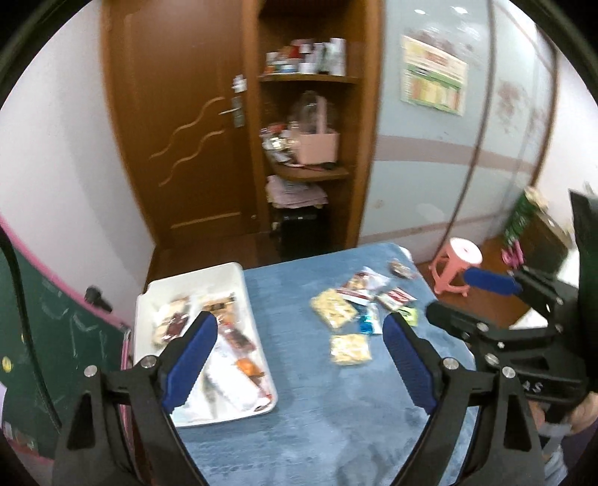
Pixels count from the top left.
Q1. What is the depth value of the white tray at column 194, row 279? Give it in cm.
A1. 47.2 centimetres from the camera.

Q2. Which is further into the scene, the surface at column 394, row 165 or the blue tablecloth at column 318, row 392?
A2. The farther one is the surface at column 394, row 165.

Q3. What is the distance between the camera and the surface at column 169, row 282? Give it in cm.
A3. Roughly 45.3 centimetres from the viewpoint.

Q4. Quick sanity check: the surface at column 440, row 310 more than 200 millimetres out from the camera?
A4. No.

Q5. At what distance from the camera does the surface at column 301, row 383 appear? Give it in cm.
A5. Close to 37.8 centimetres.

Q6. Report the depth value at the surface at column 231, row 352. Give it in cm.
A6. That's 37.4 centimetres.

